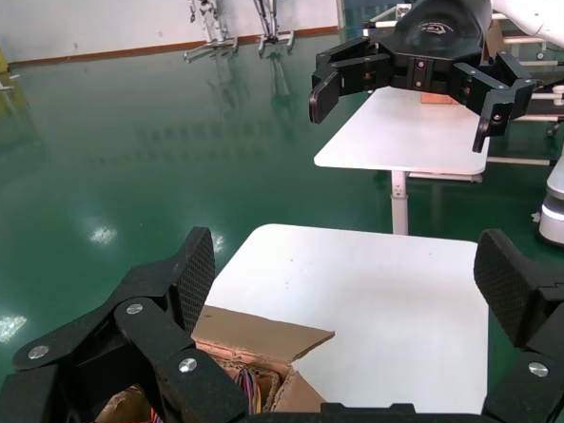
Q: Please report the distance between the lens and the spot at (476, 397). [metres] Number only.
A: 0.603
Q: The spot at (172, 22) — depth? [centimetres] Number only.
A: 550.2
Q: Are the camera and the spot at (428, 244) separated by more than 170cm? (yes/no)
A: no
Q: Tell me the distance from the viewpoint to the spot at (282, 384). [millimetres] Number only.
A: 363
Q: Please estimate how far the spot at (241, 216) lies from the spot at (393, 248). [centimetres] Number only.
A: 155.2
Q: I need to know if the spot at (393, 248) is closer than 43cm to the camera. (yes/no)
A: no
